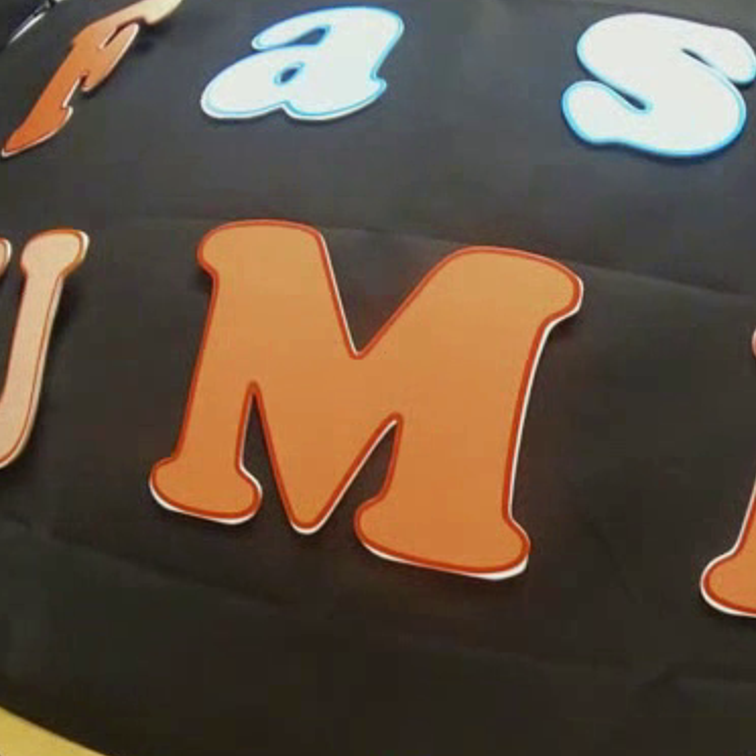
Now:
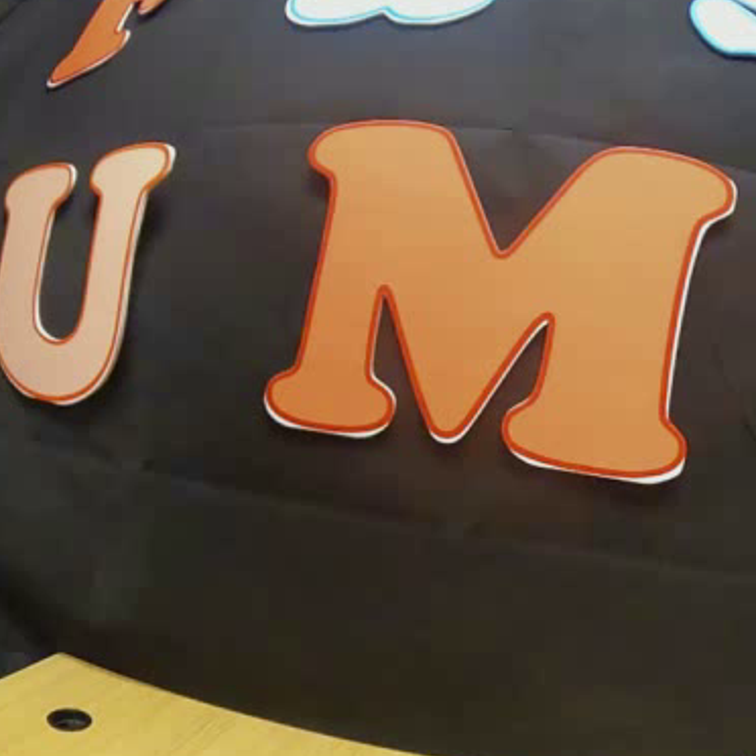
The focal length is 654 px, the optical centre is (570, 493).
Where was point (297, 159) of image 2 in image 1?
[189, 255]
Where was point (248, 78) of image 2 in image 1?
[164, 166]
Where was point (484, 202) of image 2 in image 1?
[346, 302]
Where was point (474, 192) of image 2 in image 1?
[337, 292]
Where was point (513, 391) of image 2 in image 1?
[364, 487]
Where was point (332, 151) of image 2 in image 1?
[217, 249]
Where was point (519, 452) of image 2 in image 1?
[370, 545]
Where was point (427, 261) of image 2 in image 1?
[292, 359]
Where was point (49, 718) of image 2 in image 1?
out of view
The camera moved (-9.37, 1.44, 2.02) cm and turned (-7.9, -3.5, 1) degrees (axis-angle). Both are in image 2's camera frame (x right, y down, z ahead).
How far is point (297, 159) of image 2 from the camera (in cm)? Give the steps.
Match in image 1: (189, 255)
Lens distortion: too large to triangulate
Depth: about 47.2 cm
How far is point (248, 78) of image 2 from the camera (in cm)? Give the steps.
Match in image 1: (164, 166)
Lens distortion: too large to triangulate
Depth: about 46.0 cm
